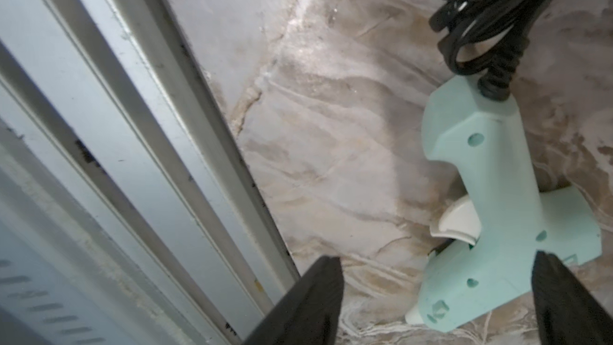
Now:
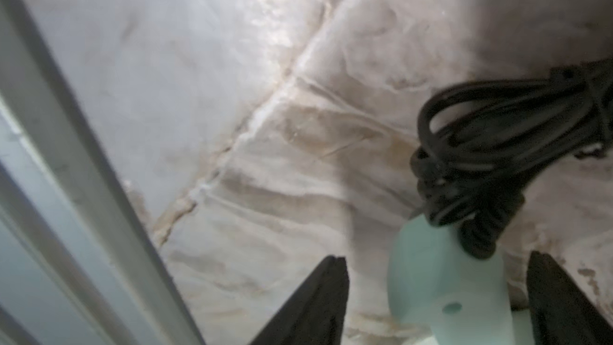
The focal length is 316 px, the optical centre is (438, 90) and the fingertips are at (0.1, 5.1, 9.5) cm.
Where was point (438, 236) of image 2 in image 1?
[459, 89]
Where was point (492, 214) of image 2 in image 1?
[503, 57]
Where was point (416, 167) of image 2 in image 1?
[434, 22]
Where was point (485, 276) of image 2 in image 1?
[502, 112]
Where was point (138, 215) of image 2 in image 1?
[218, 105]
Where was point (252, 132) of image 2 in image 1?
[299, 18]
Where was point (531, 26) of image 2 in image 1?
out of view
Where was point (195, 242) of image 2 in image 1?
[263, 130]
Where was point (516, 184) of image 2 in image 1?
[518, 24]
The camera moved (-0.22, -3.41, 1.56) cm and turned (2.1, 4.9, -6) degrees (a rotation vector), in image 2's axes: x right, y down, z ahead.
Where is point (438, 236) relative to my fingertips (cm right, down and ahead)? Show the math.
Same point in image 1: (459, 89)
Lens distortion: small
With the camera's turn undone = (459, 89) rotated by (-2.1, -4.9, 6) degrees = (431, 101)
Parallax in y = 101 - 236 = -135 px
Pixels from centre = 101 - 90 = 11 px
Depth = (focal length * move down - pixels from centre * move ahead) / parallax = (316 * (-3.41) - 11 * 1.56) / (-135) = (-1077.56 - 17.16) / (-135) = -1094.72 / (-135) = 8.1 cm
Right of the camera: about 0.0 cm
Down from the camera: about 3.5 cm
From the fingertips = (right, down, depth) - fingertips = (0.0, 3.5, 8.1) - (0.1, 5.1, 9.5) = (-0.1, -1.6, -1.4) cm
Between the fingers? no
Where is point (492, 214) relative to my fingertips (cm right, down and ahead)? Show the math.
Same point in image 1: (503, 57)
Lens distortion: small, but non-square pixels can throw off triangulation
Estimated depth: about 8.1 cm
Right of the camera: about 1.4 cm
Down from the camera: about 3.0 cm
From the fingertips = (right, down, depth) - fingertips = (1.4, 3.0, 8.1) - (0.1, 5.1, 9.5) = (1.3, -2.1, -1.4) cm
Between the fingers? no
